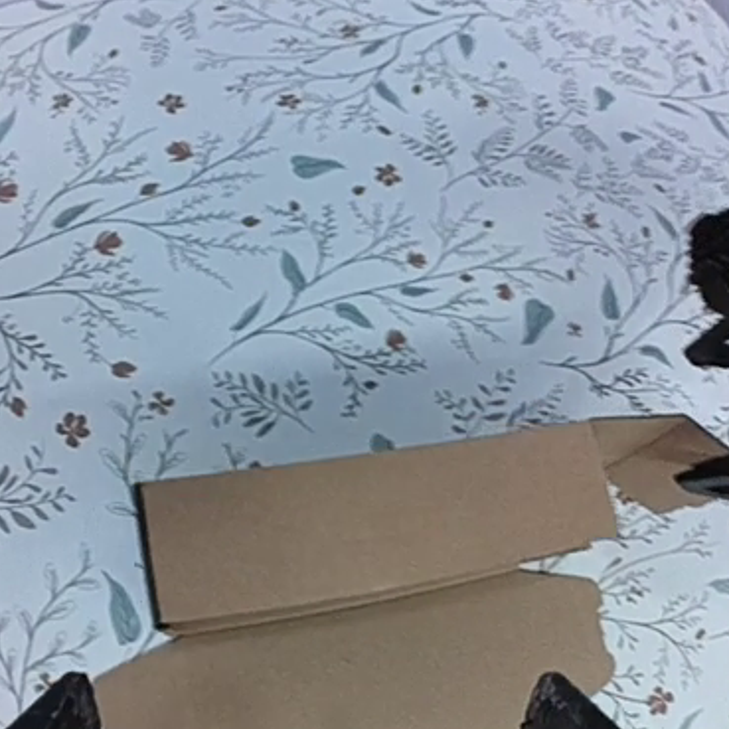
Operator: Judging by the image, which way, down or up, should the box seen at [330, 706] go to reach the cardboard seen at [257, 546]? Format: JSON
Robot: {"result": "up"}
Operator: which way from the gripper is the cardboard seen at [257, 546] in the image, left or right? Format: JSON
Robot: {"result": "left"}
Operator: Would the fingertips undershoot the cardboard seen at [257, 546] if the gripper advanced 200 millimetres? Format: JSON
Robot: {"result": false}
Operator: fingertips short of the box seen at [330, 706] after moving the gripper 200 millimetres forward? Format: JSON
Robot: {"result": false}
